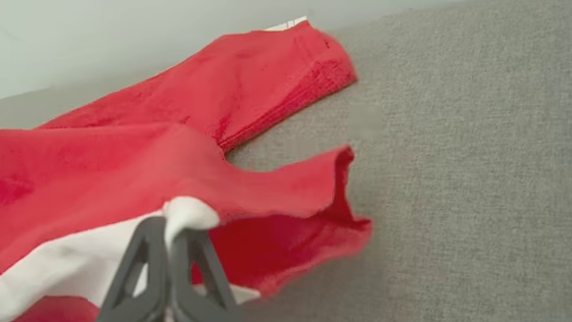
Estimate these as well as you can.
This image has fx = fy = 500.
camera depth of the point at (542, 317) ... 182 millimeters.
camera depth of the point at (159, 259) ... 89 millimeters.
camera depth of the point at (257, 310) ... 218 millimeters.
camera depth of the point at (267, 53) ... 329 millimeters.
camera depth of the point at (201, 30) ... 578 millimeters.
